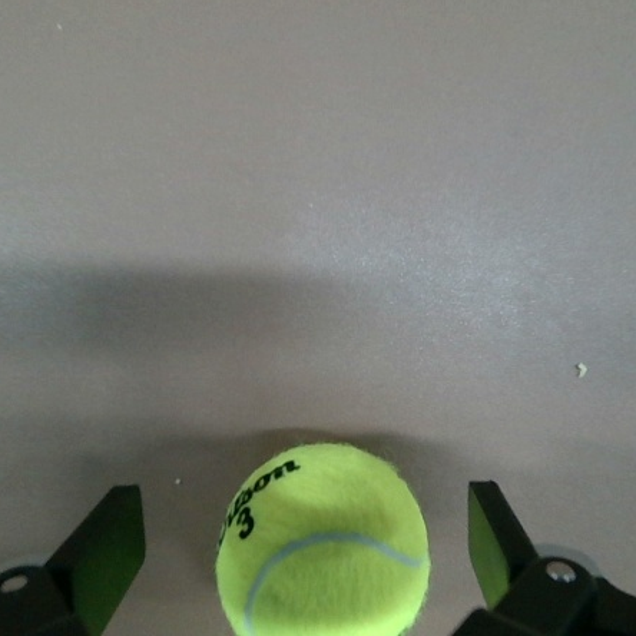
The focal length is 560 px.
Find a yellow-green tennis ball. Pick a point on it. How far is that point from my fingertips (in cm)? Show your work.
Where the fingertips would meet: pixel (306, 496), depth ≈ 16.4 cm
Yellow-green tennis ball: pixel (325, 539), depth ≈ 15.4 cm
Ahead = object depth - fingertip depth = 15.4 - 16.4 = -1.0 cm
Right of the fingertips ≈ 0.6 cm
Down from the fingertips ≈ 0.9 cm
Distance = √(ahead² + right² + down²) = √((-1.0)² + 0.6² + 0.9²) = 1.5 cm
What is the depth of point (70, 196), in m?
0.203
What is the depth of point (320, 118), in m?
0.208
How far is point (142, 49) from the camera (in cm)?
20.4
